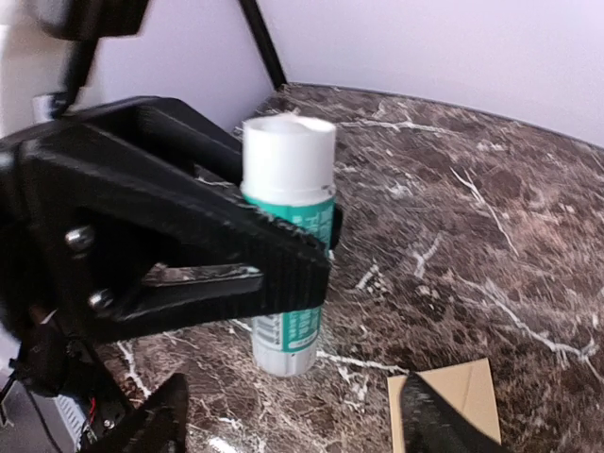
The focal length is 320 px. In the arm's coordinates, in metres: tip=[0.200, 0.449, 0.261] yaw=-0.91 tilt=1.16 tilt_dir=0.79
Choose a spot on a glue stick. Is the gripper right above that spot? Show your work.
Glue stick: pixel (288, 148)
Where the gripper would land: (363, 431)
Offset right in the picture ≈ 0.017 m, after correcting for the viewing angle (in raw pixels, the point is left of the landing spot)
Offset up in the picture ≈ 0.036 m
Picture right, in the arm's axes = (cos(yaw), sin(yaw)) = (cos(-0.91), sin(-0.91)) = (0.614, -0.790)
Picture up, in the arm's axes = (-sin(yaw), cos(yaw)) = (0.790, 0.614)
Move = offset right * picture right + offset up * picture up = 0.017 * (0.614, -0.790) + 0.036 * (0.790, 0.614) = (0.039, 0.009) m
Goal = tip + move = (0.200, 0.449) + (0.039, 0.009) = (0.239, 0.458) m
Distance to move = sqrt(0.039^2 + 0.009^2) = 0.040 m
Lined up (within 0.02 m)? 0.040 >= 0.02, so no
